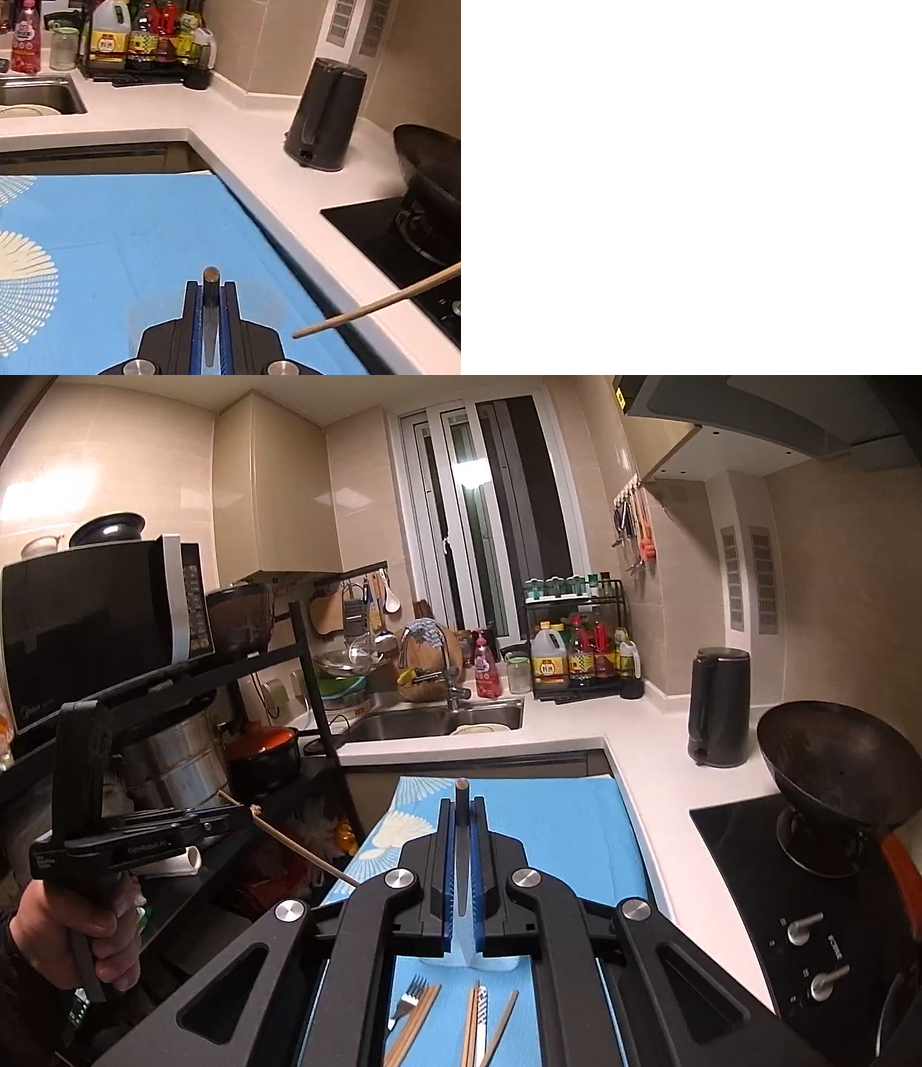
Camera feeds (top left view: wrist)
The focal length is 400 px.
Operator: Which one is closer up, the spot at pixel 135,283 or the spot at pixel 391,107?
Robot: the spot at pixel 135,283
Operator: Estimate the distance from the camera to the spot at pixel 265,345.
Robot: 0.086 meters
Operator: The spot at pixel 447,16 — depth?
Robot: 0.904 meters
